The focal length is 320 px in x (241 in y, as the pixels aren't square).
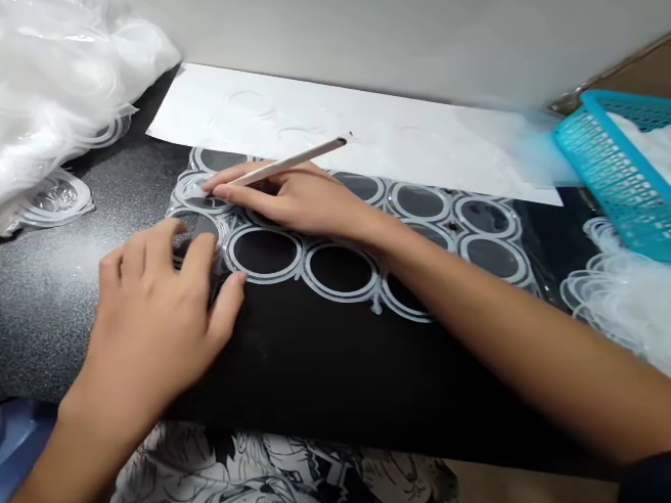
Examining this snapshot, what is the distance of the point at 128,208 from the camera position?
0.825 ft

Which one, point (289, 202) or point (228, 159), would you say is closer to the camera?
point (289, 202)

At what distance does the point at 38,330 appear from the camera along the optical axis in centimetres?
19.4

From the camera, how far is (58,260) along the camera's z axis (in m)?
0.21

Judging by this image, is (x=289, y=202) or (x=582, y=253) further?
(x=582, y=253)

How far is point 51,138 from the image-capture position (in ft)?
0.64

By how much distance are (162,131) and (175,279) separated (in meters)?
0.23

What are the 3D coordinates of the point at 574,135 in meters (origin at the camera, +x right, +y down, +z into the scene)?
(0.268, -0.193, 0.494)

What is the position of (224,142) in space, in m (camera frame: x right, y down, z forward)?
(-0.113, -0.157, 0.318)

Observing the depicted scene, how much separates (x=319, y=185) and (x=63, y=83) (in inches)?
10.22

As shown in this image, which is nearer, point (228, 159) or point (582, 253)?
point (228, 159)

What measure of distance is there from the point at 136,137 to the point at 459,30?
448 millimetres

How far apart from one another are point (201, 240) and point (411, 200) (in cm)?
24.8

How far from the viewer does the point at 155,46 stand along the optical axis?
0.28 m

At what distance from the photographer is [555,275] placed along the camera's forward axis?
0.42 metres

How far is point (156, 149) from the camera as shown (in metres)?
0.28

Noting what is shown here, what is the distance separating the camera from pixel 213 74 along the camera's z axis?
1.160 feet

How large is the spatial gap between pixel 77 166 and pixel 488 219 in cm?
43.8

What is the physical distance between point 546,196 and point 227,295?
40.9 cm

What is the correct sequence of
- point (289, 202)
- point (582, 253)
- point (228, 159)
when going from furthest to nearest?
point (582, 253) → point (228, 159) → point (289, 202)

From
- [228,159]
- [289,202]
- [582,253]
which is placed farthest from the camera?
[582,253]

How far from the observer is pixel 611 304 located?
42.2 cm

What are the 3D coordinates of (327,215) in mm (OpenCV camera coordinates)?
(-6, -37, 263)
